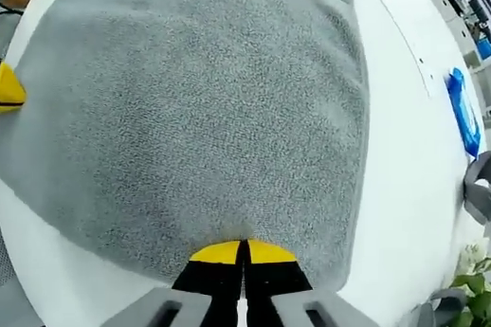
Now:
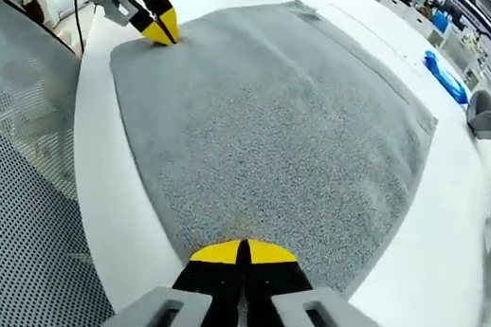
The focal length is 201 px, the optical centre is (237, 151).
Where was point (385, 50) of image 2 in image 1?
[391, 39]
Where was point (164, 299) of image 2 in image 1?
on the gripper
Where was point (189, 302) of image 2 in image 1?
on the gripper
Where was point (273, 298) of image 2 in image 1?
on the gripper
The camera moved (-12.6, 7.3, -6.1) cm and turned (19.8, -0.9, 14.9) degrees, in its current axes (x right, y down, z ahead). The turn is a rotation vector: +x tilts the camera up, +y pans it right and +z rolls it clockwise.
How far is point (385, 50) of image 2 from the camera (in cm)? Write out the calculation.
Same point in image 1: (391, 39)
Lens distortion: too large to triangulate
Estimated depth ~ 28.3 cm
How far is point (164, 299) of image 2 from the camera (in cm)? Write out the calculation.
Same point in image 1: it moves with the camera, so can't triangulate
Estimated depth ~ 5.0 cm
